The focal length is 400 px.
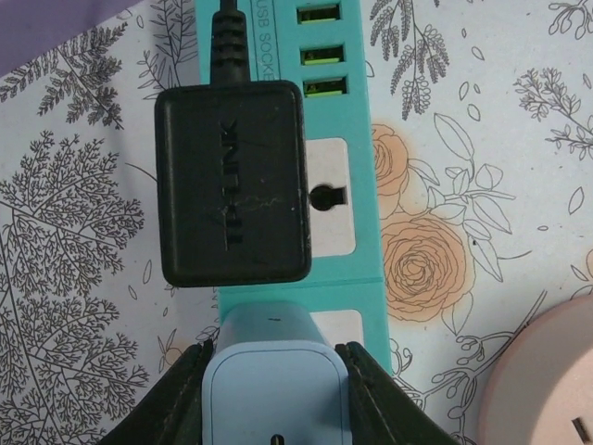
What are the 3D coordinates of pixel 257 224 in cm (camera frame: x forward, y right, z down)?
(6.8, -0.7, 0.0)

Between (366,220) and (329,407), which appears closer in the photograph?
(329,407)

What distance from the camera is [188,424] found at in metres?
0.068

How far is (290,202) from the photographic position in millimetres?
68

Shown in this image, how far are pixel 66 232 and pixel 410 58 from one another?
0.143m

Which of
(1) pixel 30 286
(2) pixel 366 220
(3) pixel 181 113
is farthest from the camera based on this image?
(1) pixel 30 286

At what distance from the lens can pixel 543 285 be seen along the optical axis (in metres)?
0.147

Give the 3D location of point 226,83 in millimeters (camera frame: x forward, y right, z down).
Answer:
(70, -12, -24)

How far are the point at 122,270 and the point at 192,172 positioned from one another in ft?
0.313

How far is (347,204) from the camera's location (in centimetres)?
11.6

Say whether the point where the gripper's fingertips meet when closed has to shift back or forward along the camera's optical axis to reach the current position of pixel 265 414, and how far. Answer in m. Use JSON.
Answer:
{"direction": "back", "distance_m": 0.022}

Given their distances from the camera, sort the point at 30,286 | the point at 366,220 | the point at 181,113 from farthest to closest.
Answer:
1. the point at 30,286
2. the point at 366,220
3. the point at 181,113

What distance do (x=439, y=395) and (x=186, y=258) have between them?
0.120 m

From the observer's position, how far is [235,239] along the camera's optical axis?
6.7 centimetres

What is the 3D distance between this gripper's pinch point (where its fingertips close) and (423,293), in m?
0.073

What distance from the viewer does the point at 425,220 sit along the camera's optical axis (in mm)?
147

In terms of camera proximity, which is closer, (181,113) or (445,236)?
(181,113)

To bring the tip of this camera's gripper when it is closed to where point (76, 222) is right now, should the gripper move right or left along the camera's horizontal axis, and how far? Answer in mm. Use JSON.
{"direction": "left", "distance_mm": 78}

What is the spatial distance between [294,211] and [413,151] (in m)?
0.093

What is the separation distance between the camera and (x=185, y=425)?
0.216ft

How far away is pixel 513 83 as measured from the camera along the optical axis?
14.8cm

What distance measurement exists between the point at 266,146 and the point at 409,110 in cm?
9.5

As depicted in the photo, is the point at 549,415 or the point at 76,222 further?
the point at 76,222

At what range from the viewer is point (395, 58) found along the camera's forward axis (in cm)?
14.7

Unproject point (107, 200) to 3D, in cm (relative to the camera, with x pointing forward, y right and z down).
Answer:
(14.6, -7.1, -0.8)

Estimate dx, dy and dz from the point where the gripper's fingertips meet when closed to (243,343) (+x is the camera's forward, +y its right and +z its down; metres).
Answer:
(-0.020, -0.005, -0.011)

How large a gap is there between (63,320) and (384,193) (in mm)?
129
